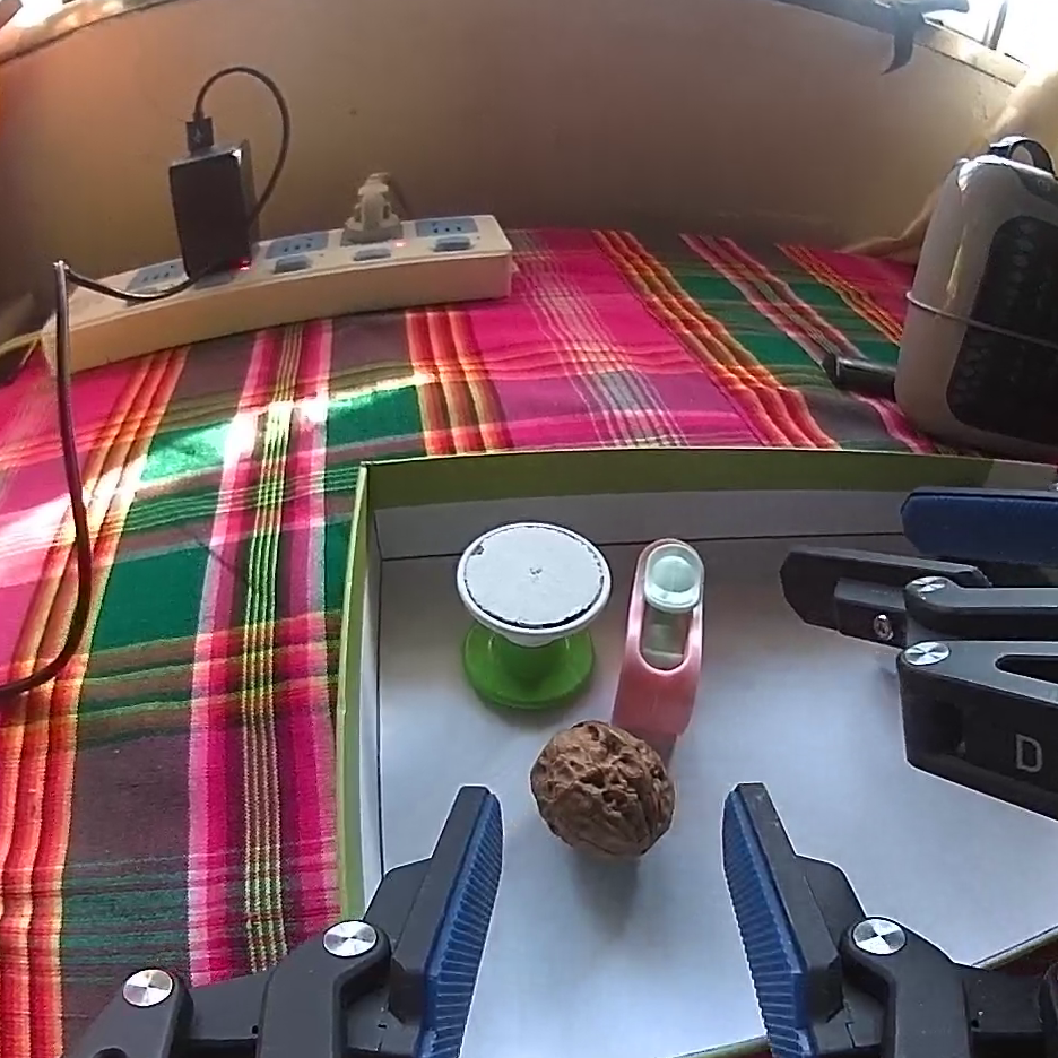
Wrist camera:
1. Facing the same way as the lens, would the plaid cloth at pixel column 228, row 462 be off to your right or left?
left
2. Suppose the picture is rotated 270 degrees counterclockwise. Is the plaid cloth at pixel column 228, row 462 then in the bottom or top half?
top
